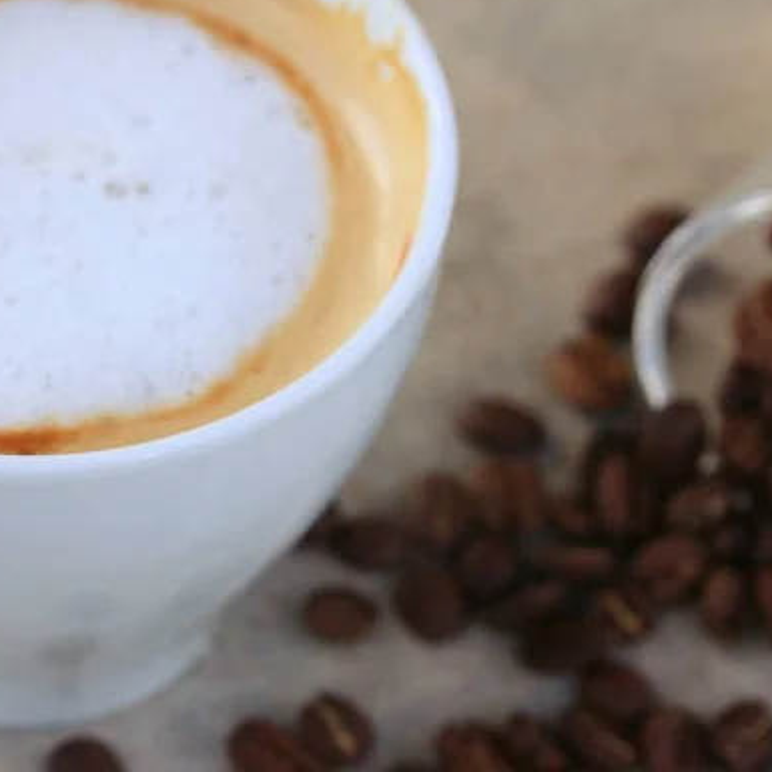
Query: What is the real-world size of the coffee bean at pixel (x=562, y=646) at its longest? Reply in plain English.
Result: Roughly 0.4 inches.
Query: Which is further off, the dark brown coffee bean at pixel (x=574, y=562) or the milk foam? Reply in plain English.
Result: the dark brown coffee bean
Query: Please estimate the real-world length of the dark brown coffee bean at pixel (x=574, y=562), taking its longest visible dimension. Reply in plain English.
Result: Looks like 0.4 inches.
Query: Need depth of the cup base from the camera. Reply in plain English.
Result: The depth is 12.1 inches.
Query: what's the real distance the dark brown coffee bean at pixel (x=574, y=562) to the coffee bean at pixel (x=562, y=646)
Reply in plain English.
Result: Around 0.4 inches.
